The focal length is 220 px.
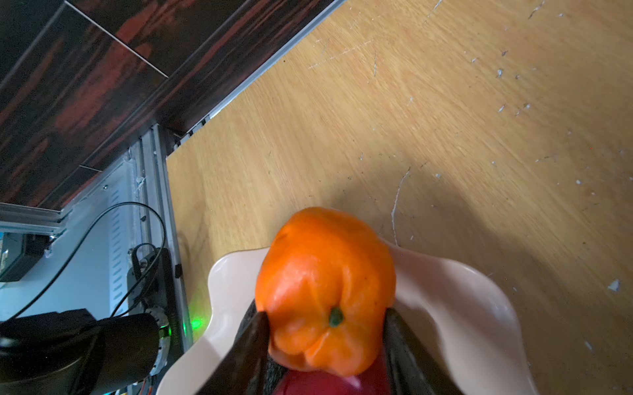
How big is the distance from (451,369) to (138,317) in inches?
11.25

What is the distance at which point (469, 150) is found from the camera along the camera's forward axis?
0.611 feet

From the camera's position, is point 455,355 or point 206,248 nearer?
point 455,355

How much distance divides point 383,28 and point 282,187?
0.675 ft

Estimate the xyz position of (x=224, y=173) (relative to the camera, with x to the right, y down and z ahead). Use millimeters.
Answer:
(-125, -28, 294)

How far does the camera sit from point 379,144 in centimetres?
21.9

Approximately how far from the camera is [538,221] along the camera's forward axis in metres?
0.157

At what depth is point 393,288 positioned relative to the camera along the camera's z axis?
89 millimetres

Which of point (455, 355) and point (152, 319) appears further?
point (152, 319)

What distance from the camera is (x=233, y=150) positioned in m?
0.297

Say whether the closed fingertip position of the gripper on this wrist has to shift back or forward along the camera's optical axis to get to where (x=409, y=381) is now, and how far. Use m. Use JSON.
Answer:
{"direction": "back", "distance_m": 0.024}

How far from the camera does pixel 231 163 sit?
29.3 cm

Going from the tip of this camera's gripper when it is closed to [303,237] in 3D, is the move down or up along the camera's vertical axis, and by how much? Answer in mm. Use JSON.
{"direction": "up", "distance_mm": 36}

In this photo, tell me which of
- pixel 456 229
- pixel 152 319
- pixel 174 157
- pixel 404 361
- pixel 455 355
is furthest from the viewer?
pixel 174 157

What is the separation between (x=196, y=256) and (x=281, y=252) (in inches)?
9.33

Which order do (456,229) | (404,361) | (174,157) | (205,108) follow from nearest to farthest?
(404,361) < (456,229) < (174,157) < (205,108)

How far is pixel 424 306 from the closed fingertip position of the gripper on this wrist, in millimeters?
69

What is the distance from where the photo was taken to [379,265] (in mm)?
86

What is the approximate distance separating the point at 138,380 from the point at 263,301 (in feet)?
0.801

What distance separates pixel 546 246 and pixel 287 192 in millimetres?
216

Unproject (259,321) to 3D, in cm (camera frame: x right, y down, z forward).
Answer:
(-2.3, 4.5, 8.6)

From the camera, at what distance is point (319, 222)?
3.60 inches

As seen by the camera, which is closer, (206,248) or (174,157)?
(206,248)

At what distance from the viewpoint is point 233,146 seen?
30.0 centimetres

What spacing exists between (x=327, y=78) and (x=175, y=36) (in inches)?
9.05

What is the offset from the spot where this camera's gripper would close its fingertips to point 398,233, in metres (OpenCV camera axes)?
(0.064, -0.021, 0.097)

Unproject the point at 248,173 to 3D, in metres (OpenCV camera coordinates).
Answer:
(-0.088, -0.027, 0.277)
